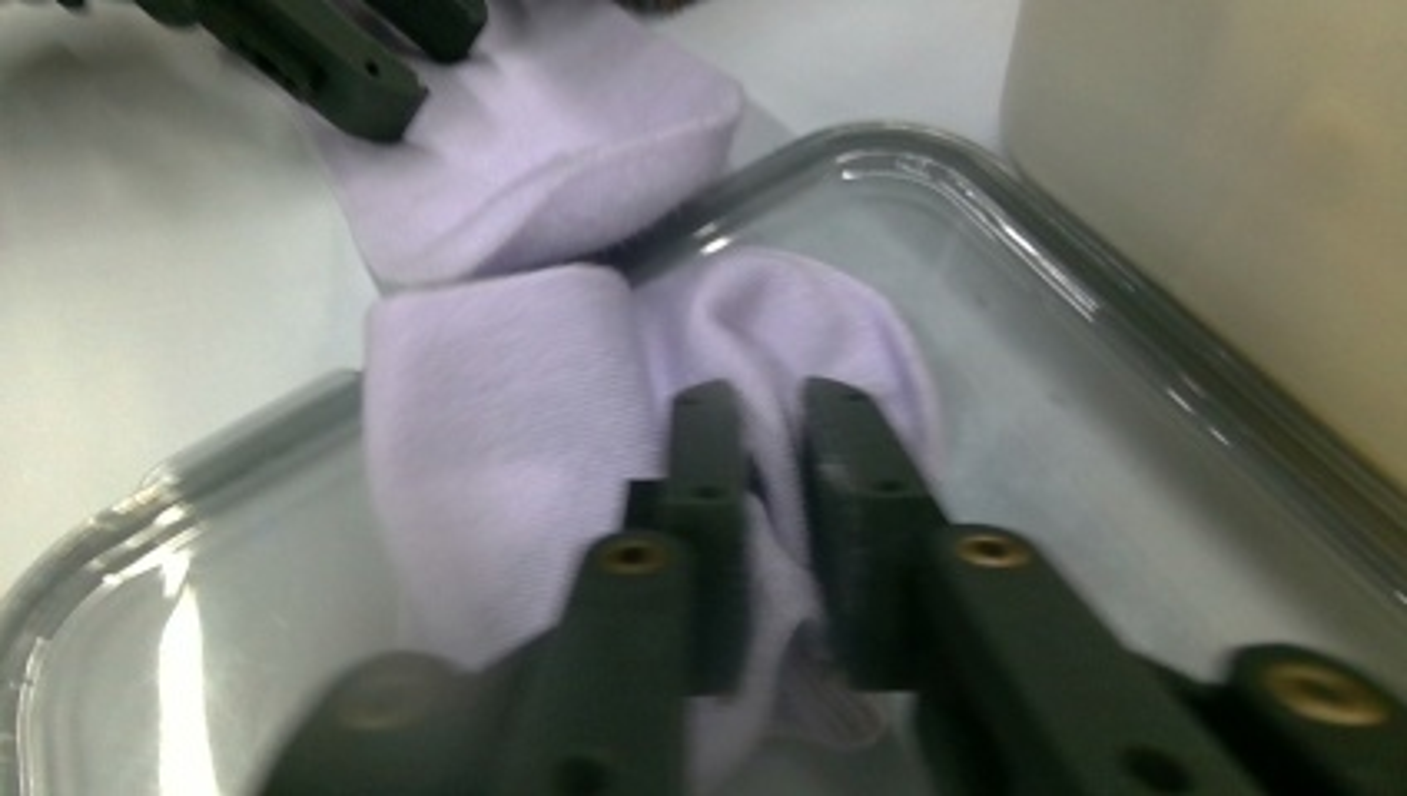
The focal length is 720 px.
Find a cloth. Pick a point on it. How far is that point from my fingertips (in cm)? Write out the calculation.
Where the fingertips would meet: pixel (759, 452), depth ≈ 11.2 cm
Cloth: pixel (569, 134), depth ≈ 15.3 cm
Forward = object depth - fingertip depth = 15.3 - 11.2 = 4.1 cm
Right of the fingertips ≈ -3.7 cm
Down from the fingertips ≈ -6.5 cm
Straight-line distance = sqrt(forward^2 + right^2 + down^2) = sqrt(4.1^2 + (-3.7)^2 + (-6.5)^2) = 8.5 cm
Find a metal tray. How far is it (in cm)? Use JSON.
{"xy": [1219, 522], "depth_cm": 10.7}
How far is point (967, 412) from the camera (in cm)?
11.9
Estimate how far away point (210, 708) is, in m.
0.113
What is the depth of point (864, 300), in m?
0.108
